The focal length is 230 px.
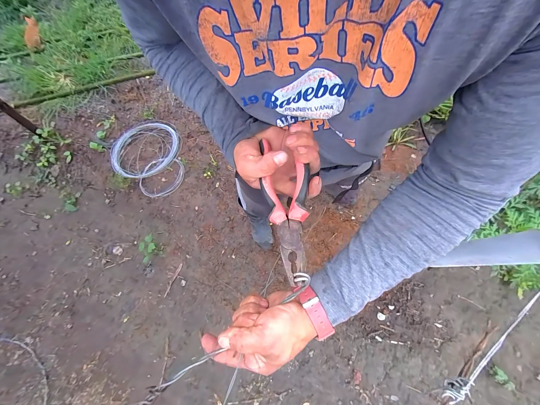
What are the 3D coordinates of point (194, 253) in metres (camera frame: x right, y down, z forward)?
(-0.456, 0.311, 1.394)

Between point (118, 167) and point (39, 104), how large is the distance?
1.192 meters

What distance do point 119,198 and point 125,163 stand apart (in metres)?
0.264

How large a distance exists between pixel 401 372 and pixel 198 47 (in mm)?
1373

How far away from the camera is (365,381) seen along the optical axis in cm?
103.5

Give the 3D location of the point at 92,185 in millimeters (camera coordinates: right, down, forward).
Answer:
(-1299, -126, 1690)

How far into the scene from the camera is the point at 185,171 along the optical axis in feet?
5.254

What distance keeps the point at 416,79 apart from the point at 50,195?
2339mm

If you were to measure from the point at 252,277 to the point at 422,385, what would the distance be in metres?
0.886

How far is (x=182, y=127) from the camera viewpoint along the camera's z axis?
175.9cm

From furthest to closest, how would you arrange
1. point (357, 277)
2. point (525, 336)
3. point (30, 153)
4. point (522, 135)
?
1. point (30, 153)
2. point (525, 336)
3. point (357, 277)
4. point (522, 135)

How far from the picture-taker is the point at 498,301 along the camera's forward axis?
1074 mm

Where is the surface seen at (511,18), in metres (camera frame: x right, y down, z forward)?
(0.146, -0.111, 0.139)

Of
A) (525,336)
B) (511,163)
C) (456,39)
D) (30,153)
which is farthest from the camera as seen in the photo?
(30,153)

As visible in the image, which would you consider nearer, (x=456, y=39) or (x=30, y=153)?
(x=456, y=39)

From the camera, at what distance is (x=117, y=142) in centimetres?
177.4

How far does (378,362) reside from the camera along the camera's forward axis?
41.45 inches

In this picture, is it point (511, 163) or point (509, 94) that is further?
point (511, 163)

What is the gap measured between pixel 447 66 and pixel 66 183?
7.412 ft

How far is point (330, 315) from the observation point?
266 mm

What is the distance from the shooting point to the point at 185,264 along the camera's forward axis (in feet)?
4.508

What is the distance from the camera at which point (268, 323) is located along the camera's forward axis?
258mm

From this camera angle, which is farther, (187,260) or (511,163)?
(187,260)
